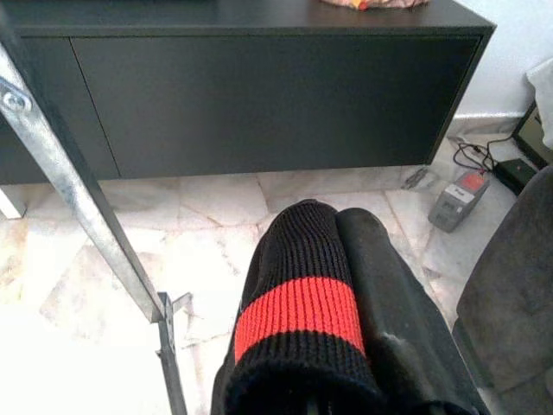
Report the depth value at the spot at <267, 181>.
45.6 inches
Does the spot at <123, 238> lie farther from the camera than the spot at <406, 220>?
No
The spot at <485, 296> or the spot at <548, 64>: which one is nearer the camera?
The spot at <485, 296>
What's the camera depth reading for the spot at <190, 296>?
33.8 inches
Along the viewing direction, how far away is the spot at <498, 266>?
24.8 inches
